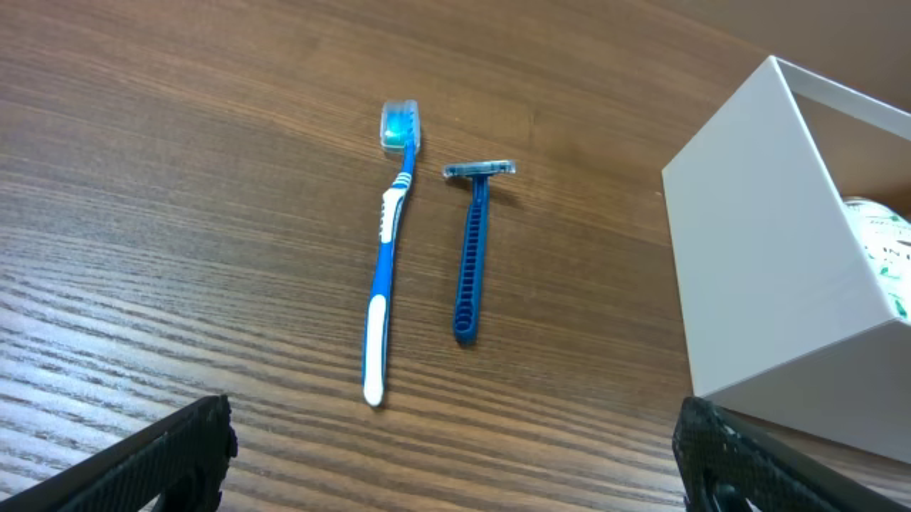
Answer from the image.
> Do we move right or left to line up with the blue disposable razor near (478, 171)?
right
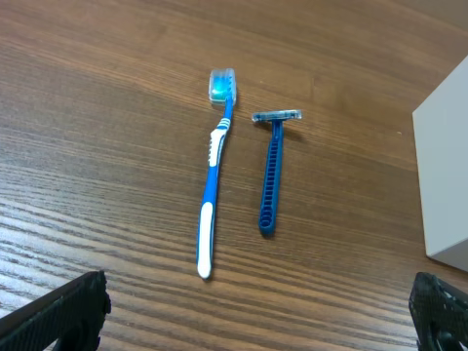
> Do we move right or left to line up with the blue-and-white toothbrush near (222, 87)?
left
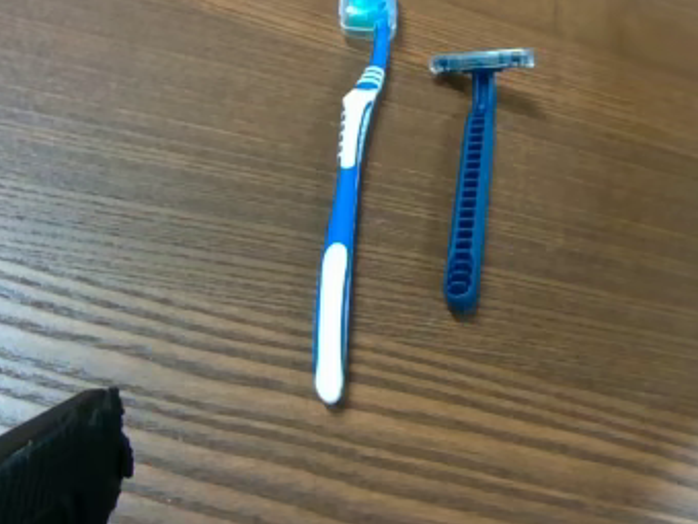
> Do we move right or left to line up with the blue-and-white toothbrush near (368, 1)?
left
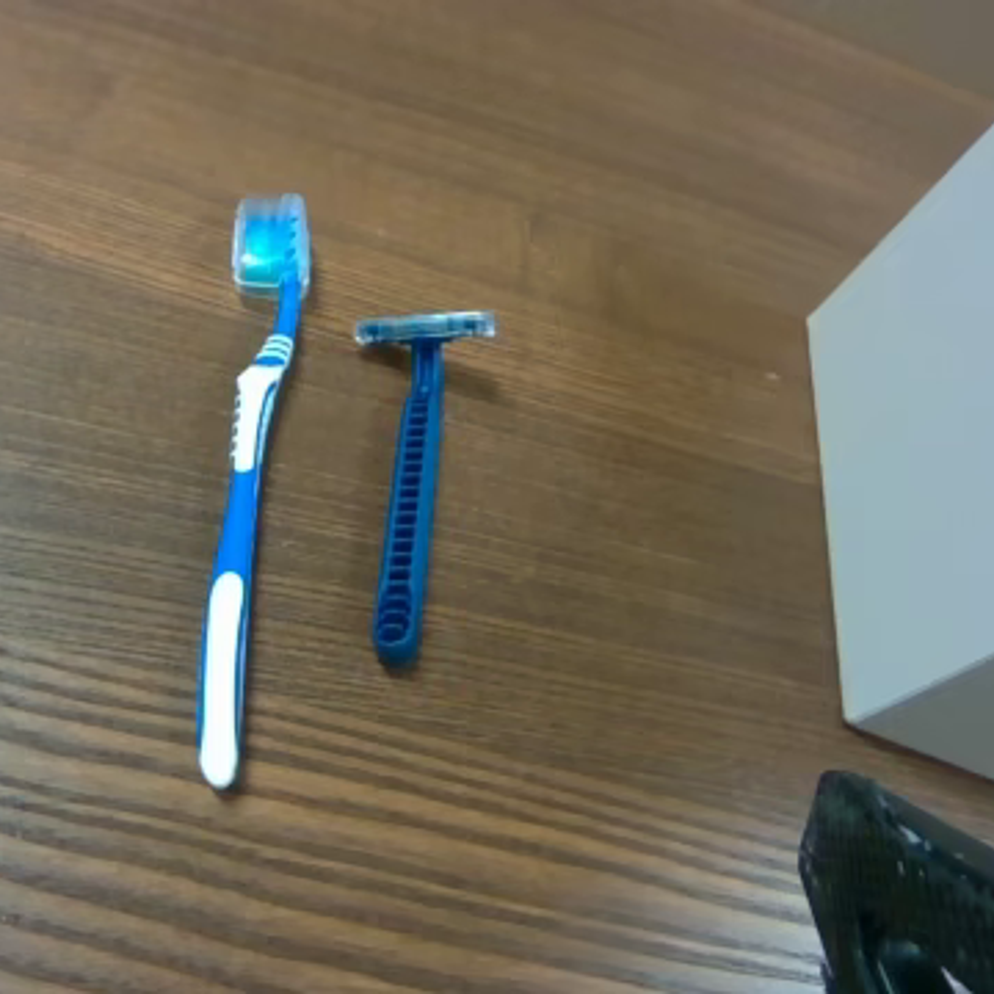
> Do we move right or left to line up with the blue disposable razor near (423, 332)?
right
